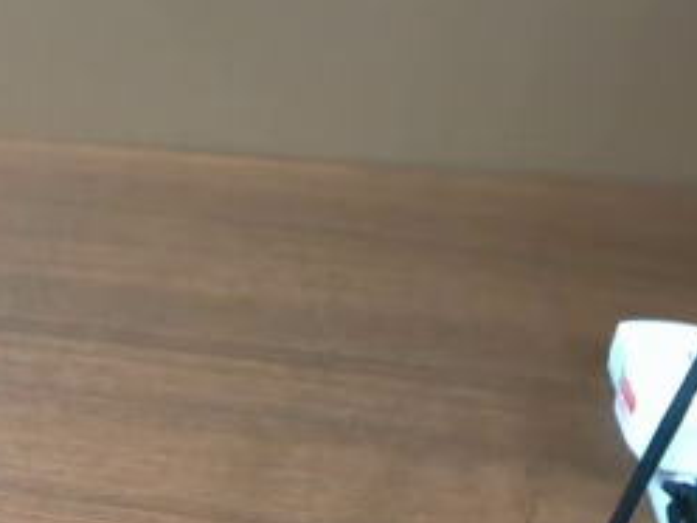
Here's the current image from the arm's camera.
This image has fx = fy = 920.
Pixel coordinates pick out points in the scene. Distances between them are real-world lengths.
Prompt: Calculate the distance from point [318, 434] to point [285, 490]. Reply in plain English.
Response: The real-world distance between point [318, 434] and point [285, 490] is approximately 0.036 m.

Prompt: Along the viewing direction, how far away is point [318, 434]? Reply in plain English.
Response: In this image, the depth of point [318, 434] is roughly 0.393 m.

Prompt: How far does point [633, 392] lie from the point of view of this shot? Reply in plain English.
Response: Relative to the camera, point [633, 392] sits at a depth of 0.408 m.

